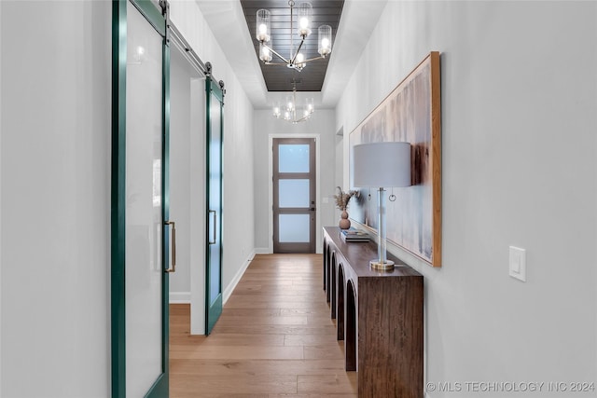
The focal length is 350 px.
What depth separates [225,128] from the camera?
409cm

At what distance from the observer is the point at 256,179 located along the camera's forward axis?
696 cm

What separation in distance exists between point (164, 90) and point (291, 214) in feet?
16.7

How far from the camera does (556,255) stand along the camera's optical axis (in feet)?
3.48

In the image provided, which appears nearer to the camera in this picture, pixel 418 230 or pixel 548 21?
pixel 548 21

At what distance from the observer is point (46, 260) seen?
114 cm

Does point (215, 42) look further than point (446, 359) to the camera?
Yes

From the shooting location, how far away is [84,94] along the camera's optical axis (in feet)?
4.36

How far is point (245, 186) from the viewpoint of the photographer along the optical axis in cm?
583

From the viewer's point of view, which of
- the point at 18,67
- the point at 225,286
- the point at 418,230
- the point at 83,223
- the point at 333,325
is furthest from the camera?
the point at 225,286

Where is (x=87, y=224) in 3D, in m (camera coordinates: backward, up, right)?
(-1.35, -0.10, -0.82)

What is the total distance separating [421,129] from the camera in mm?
2025

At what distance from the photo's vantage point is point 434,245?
184 centimetres

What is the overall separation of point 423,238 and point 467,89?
83 cm

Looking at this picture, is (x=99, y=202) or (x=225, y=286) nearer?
(x=99, y=202)

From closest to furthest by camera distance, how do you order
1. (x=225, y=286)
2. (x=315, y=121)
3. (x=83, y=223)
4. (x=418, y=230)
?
(x=83, y=223) → (x=418, y=230) → (x=225, y=286) → (x=315, y=121)

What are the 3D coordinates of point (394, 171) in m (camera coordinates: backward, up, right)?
(-2.03, 0.16, 0.56)

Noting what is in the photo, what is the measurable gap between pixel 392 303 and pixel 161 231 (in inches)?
55.0

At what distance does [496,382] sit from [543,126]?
39.1 inches

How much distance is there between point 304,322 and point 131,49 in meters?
2.73

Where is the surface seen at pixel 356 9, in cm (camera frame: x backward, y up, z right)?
(-299, 163, 50)

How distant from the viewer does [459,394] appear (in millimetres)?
1648

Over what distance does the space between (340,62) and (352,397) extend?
361cm
